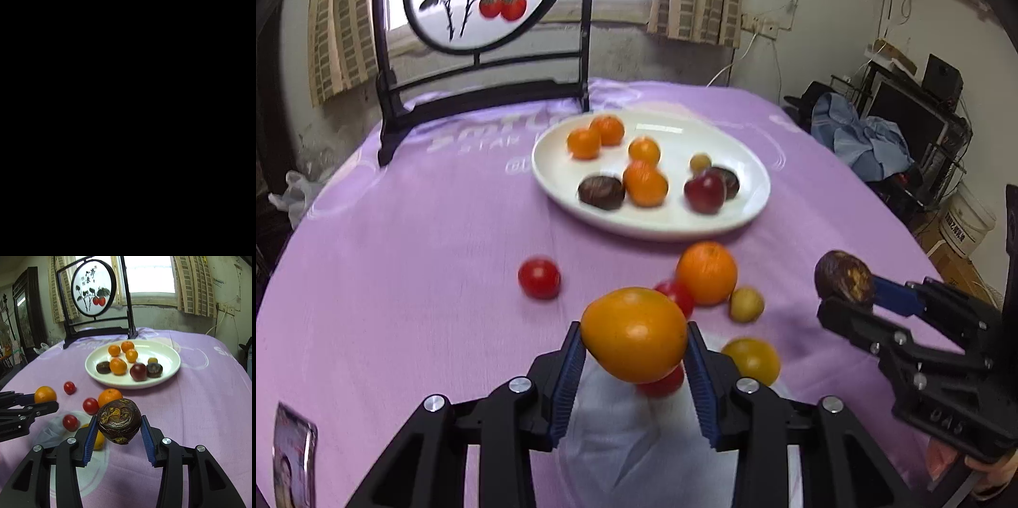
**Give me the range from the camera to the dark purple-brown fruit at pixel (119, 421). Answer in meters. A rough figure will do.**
The z-distance from the camera to the dark purple-brown fruit at pixel (119, 421) is 0.10m.

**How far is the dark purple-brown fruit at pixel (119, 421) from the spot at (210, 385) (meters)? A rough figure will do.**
The segment joining the dark purple-brown fruit at pixel (119, 421) and the spot at (210, 385) has a length of 0.25m.

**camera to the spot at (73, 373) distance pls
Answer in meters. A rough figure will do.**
In this image, the depth of the spot at (73, 373) is roughly 0.33m.

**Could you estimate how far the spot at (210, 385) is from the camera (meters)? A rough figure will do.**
From the lens, the spot at (210, 385) is about 0.23m away.

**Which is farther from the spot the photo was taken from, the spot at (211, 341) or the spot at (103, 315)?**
Out of the spot at (211, 341) and the spot at (103, 315), the one further from the camera is the spot at (103, 315).

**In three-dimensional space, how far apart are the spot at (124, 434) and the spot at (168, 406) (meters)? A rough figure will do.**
A straight line from the spot at (124, 434) to the spot at (168, 406) would be 0.14m long.

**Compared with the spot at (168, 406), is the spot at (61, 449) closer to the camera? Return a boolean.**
true

